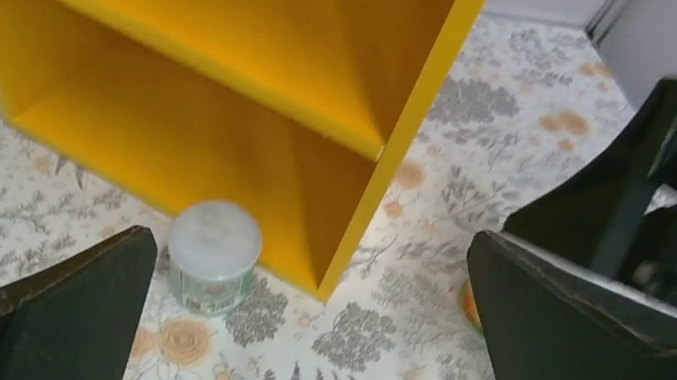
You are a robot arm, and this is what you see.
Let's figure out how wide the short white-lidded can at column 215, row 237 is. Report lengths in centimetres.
6

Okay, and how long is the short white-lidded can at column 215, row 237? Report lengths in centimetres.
9

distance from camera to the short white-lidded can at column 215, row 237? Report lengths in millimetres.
385

